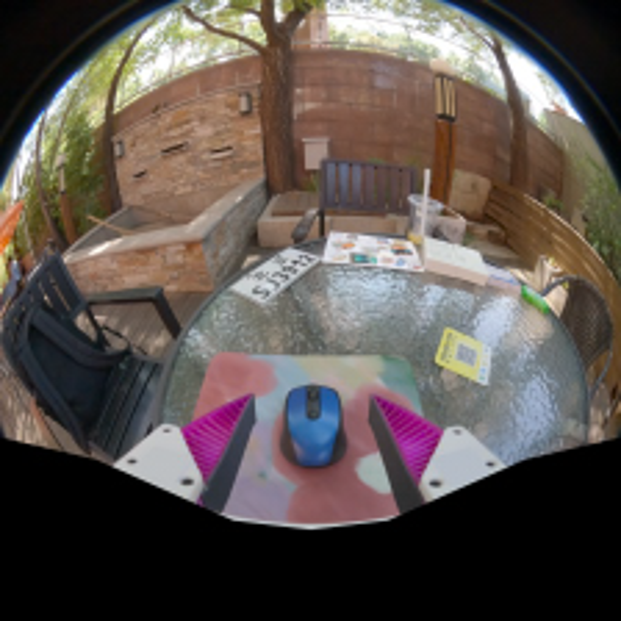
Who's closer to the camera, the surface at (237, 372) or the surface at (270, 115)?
surface at (237, 372)
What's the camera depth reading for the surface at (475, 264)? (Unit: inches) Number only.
17.0
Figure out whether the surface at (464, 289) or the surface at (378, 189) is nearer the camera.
surface at (464, 289)
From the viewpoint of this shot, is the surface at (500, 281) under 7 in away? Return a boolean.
False
